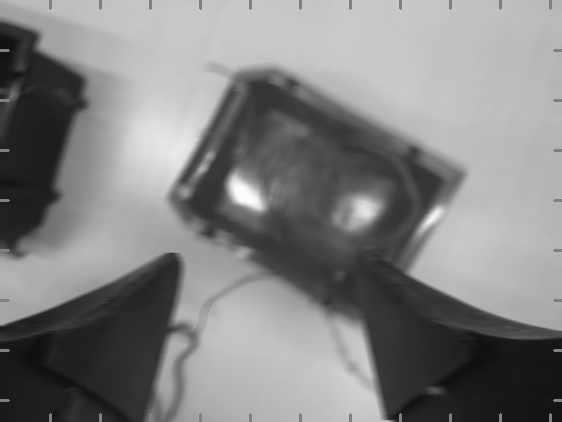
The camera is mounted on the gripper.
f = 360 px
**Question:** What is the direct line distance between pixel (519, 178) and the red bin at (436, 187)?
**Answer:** 11.1 centimeters

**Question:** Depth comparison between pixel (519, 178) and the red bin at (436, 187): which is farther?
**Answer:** pixel (519, 178)

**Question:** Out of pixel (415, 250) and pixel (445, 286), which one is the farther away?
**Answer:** pixel (445, 286)

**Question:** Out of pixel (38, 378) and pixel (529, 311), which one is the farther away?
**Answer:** pixel (529, 311)

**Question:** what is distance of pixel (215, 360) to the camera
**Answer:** 31.3 centimeters

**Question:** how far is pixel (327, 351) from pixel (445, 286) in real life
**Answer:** 11.2 centimeters

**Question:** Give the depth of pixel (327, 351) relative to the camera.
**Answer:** 30.3 centimeters

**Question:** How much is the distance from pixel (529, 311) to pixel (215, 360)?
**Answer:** 26.5 centimeters

